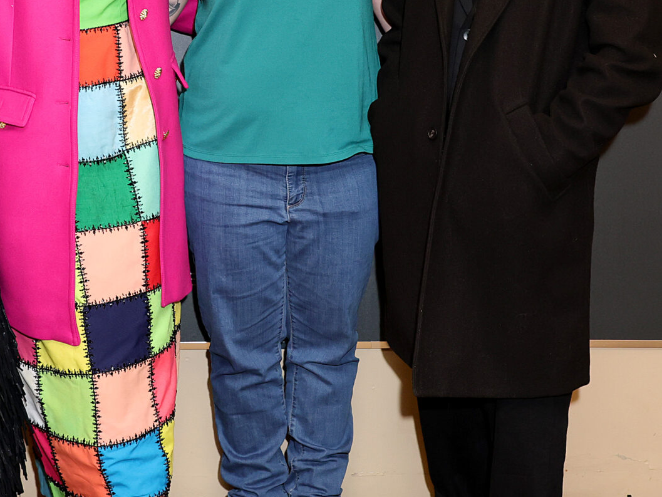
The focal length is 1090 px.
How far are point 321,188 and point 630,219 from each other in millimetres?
884

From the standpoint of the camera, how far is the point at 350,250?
7.82 feet

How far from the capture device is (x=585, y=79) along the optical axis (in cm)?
207

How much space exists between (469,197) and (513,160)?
4.4 inches

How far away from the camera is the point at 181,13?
7.66ft

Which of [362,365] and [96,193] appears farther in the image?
[362,365]

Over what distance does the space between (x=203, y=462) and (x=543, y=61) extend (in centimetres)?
137

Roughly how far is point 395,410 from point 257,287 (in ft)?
2.21

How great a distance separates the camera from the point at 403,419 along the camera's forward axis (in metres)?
2.88

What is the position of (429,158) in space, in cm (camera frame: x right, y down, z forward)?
(19, -18, 220)

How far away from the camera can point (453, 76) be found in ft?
7.10

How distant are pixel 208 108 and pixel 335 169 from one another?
30 cm

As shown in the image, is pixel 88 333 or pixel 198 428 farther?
pixel 198 428

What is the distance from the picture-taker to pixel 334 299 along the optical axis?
7.91 ft

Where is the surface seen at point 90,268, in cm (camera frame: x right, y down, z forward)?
(-47, 4, 210)

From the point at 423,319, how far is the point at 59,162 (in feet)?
2.57

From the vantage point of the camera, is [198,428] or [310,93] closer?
[310,93]

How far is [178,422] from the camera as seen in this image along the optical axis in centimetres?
281

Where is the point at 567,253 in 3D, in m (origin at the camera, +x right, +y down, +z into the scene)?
(0.46, 0.01, 2.21)

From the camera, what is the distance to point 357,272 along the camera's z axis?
2.41 metres

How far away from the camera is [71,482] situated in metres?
2.25
